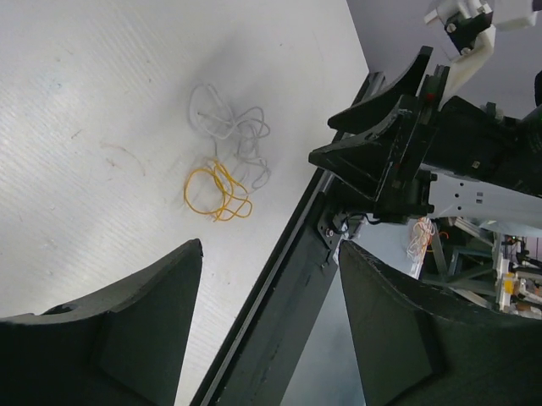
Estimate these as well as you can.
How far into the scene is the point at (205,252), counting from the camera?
0.367 m
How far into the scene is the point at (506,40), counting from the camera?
0.564 m
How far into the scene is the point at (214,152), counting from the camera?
0.369 m
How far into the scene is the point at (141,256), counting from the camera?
0.308 m
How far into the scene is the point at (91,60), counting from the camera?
0.265 m
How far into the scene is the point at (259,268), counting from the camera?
0.439 m
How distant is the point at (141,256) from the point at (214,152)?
0.136 m
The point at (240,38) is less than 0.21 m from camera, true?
Nope
